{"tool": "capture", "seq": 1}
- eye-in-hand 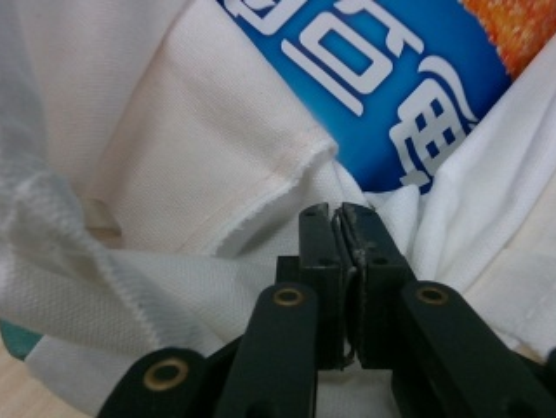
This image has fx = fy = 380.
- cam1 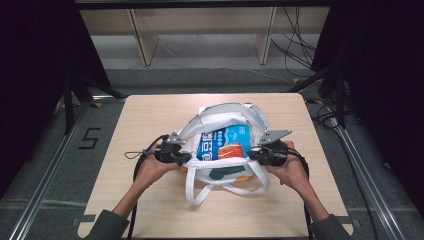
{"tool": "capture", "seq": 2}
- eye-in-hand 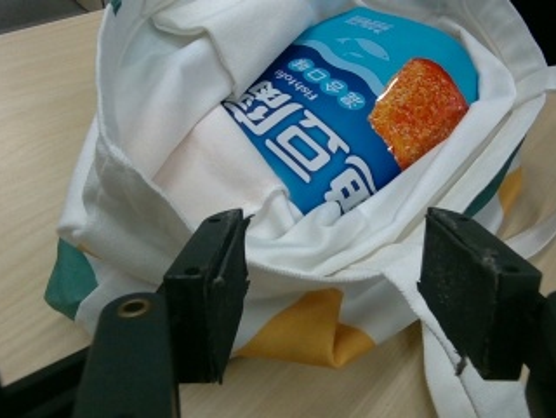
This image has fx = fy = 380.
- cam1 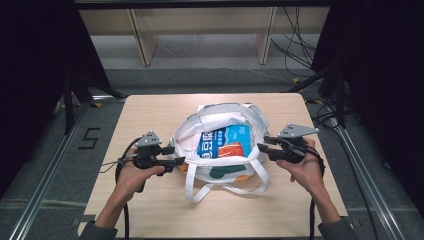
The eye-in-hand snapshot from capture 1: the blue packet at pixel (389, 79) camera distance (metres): 0.12
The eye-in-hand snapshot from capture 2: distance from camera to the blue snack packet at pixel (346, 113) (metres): 0.22
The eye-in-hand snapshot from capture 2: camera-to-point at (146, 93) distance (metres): 0.19
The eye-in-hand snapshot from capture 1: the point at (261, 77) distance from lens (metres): 0.13
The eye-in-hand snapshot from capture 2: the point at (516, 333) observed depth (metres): 0.07
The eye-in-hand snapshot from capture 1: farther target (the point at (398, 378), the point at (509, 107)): point at (509, 107)
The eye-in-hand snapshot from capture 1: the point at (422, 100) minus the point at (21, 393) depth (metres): -0.04
